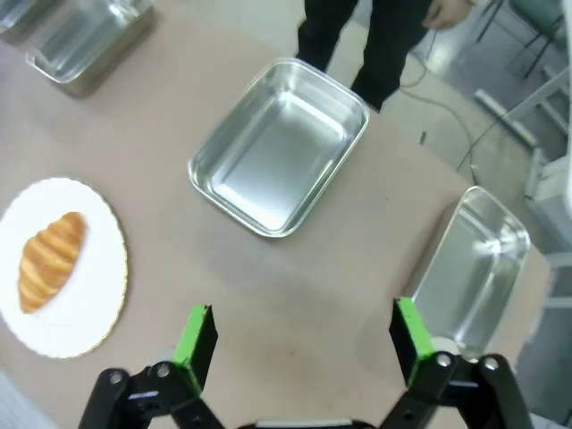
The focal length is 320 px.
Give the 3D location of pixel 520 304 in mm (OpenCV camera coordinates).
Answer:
(336, 120, 369)

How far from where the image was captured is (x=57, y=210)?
331 millimetres

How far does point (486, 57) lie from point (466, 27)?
0.26 metres

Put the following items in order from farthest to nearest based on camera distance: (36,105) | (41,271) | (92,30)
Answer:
(92,30) → (36,105) → (41,271)

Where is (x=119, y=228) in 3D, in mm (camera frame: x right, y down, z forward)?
(-189, 8, 332)

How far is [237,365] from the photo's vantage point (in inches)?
12.92

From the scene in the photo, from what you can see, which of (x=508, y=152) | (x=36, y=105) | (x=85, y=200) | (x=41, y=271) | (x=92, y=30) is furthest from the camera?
(x=508, y=152)

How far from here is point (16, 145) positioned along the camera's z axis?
0.35 m

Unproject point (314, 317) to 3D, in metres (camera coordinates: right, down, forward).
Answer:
(0.030, 0.106, 0.345)

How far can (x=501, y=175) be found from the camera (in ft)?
4.61

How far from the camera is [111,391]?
7.9 centimetres

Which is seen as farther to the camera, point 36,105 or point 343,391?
point 36,105

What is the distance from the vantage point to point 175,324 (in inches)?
13.03

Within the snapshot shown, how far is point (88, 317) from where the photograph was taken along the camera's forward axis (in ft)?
1.02

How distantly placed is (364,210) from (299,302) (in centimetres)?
12.9

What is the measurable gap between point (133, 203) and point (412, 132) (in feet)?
4.43

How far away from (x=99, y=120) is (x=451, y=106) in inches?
63.35

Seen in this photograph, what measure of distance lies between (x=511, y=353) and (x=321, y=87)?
442 mm

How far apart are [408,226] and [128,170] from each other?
0.35 m

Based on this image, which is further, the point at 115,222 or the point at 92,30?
the point at 92,30

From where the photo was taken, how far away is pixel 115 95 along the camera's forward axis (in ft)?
1.23

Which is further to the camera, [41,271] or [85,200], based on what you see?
[85,200]

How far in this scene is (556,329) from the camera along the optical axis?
1313 mm
